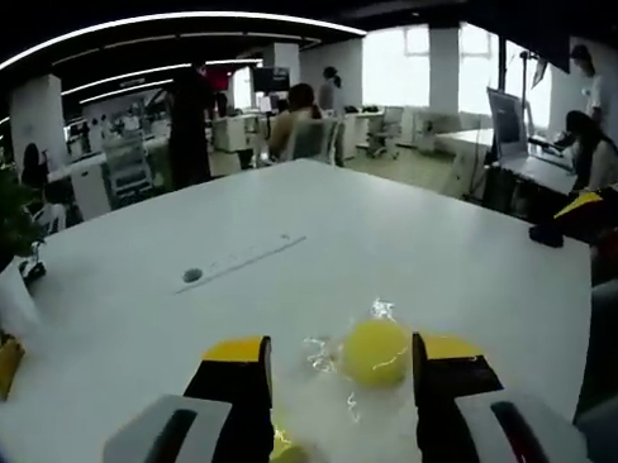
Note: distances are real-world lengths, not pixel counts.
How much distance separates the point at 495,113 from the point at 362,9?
15.197ft

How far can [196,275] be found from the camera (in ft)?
1.539

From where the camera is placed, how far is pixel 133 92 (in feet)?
14.697

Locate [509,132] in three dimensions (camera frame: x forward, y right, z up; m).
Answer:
(0.660, 0.660, 0.324)

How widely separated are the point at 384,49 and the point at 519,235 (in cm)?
562.6

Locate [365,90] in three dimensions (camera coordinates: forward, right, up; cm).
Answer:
(521.9, 118.2, 309.8)

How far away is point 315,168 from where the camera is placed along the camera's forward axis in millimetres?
1067

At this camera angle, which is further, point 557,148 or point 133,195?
point 133,195

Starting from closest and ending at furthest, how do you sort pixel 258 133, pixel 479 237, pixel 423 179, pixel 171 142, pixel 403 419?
pixel 403 419
pixel 479 237
pixel 171 142
pixel 423 179
pixel 258 133

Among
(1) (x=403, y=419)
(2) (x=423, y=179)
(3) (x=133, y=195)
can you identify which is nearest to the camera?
(1) (x=403, y=419)

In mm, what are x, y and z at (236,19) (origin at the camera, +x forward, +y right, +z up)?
(3788, -1541, 3950)

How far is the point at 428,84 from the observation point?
4.127 m

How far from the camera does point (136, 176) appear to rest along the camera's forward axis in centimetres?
249.5

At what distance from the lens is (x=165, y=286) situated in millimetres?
438

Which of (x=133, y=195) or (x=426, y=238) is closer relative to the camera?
(x=426, y=238)

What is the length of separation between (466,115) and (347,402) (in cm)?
484.7

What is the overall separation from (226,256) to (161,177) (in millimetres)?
2575

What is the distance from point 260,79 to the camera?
320.0cm

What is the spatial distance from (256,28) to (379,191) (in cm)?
568.8

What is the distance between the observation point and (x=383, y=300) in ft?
1.268

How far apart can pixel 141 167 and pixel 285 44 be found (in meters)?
5.302

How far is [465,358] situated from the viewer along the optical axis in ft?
0.254

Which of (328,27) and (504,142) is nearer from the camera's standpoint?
(504,142)
